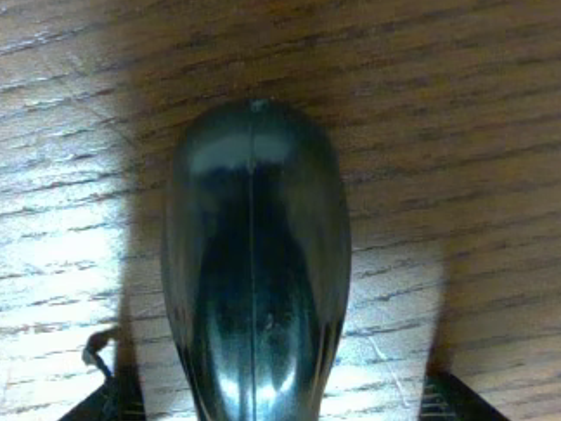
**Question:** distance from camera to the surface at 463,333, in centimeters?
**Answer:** 8.8 centimeters

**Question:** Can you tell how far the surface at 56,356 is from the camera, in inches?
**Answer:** 3.6 inches

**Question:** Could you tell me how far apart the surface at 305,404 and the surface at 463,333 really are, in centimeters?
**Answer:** 3.1 centimeters

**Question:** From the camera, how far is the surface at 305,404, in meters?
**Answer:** 0.071 meters

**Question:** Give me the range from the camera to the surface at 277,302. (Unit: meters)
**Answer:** 0.063 meters

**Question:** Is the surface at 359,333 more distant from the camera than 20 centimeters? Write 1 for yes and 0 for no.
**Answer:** 0

